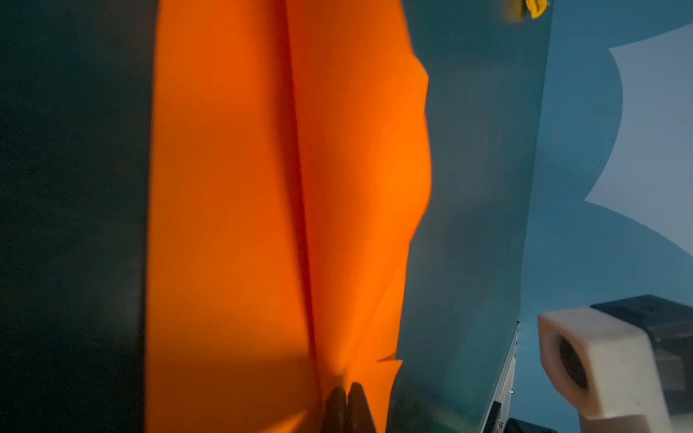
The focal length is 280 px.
Find which of the surface at (63, 116) and the surface at (286, 293) lies farther from the camera. -> The surface at (286, 293)
What's the 3D distance the surface at (286, 293) to the surface at (535, 294) in metres? -> 0.597 m
Please identify which of the surface at (482, 6) and the surface at (535, 294) is nearest the camera. -> The surface at (482, 6)
distance camera the surface at (646, 58)
Give it in metres. -> 0.398 m
The surface at (452, 268) is how far from the camera in metres? -> 0.178 m
